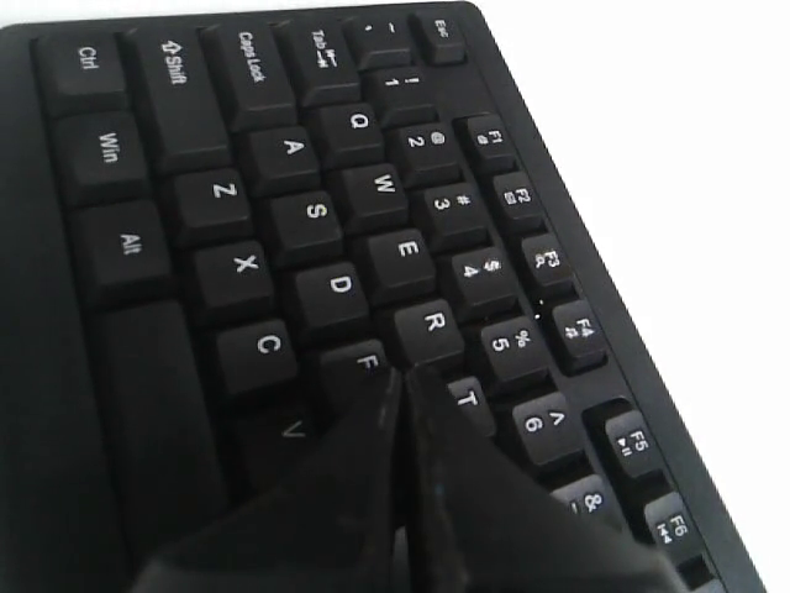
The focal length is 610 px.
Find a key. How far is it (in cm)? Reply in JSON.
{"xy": [179, 110], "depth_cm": 14.3}
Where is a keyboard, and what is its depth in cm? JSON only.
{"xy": [251, 203], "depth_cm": 14.1}
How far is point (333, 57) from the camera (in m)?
0.162
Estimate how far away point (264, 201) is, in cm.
14.0
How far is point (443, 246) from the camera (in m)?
0.150
